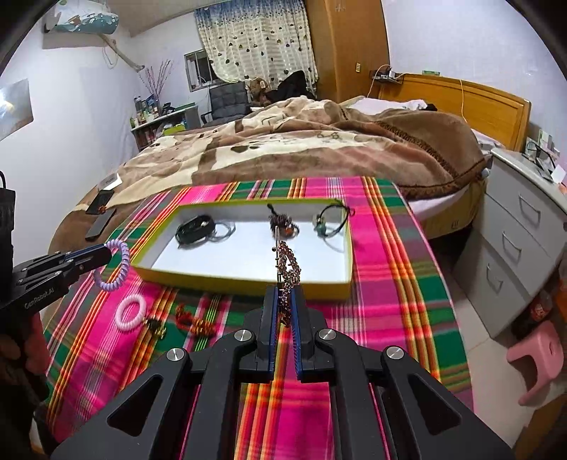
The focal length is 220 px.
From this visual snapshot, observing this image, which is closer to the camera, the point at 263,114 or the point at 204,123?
the point at 263,114

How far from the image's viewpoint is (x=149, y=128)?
2.002 metres

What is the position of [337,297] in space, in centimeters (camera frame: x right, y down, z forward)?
(5.6, 6.0, 20.8)

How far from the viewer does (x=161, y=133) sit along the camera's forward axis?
2.027 metres

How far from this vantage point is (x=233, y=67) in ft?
6.284

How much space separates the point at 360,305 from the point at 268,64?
2735 millimetres

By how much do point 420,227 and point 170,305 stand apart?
1.195 feet

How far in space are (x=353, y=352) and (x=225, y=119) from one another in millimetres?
2434

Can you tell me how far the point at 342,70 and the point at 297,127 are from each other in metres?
1.111

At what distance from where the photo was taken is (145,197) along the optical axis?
0.663 m

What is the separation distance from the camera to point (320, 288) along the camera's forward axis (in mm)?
202

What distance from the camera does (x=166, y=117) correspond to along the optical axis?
1940 millimetres

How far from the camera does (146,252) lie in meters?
0.280

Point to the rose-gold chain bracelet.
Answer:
[288,269]

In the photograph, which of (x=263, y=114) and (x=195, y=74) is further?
(x=195, y=74)

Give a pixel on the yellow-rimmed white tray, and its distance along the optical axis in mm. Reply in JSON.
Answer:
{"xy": [248, 280], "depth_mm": 210}

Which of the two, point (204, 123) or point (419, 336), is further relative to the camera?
point (204, 123)

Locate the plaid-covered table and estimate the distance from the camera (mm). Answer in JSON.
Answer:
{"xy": [390, 301], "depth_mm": 203}

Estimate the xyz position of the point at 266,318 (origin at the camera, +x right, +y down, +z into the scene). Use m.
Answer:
(-0.006, 0.033, 0.085)

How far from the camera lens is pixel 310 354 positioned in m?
0.068
